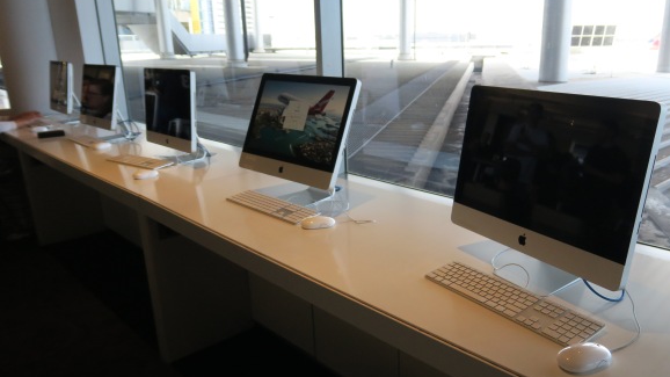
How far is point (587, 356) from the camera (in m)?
0.913
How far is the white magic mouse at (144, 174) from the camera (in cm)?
229.5
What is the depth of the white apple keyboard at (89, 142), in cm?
306.8
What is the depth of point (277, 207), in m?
1.824
